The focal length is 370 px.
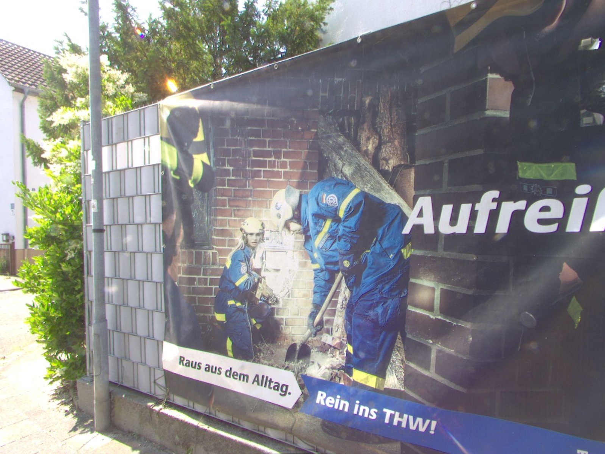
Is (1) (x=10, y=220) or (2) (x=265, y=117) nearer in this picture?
(2) (x=265, y=117)

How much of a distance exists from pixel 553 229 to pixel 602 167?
0.25m

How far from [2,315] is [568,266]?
8765mm

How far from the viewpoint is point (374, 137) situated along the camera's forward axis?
1.77 m

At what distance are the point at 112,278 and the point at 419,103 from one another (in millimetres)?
2517

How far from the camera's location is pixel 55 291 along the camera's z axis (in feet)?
10.5

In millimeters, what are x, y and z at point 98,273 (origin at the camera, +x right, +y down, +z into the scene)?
(-1538, 334, 2764)

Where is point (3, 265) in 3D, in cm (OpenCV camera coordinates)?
(-1081, 133, 1324)

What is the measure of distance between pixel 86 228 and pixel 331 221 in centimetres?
225

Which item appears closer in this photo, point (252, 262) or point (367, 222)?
point (367, 222)

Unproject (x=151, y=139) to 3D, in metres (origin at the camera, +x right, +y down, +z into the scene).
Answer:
(-1.07, -0.59, 2.63)

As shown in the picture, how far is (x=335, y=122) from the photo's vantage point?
1.88 metres

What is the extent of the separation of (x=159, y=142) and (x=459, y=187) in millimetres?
2005

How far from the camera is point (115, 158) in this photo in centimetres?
289

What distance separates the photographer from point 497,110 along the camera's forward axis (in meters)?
1.41

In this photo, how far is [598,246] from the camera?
1.32 m

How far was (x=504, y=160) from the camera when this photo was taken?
1384 mm

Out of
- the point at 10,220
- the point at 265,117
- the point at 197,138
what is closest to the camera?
the point at 265,117

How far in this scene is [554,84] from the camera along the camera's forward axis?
1348mm

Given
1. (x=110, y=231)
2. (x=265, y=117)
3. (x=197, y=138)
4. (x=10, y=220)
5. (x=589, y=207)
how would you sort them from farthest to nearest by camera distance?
(x=10, y=220), (x=110, y=231), (x=197, y=138), (x=265, y=117), (x=589, y=207)

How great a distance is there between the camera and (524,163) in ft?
4.59

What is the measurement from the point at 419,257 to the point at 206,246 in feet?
4.40
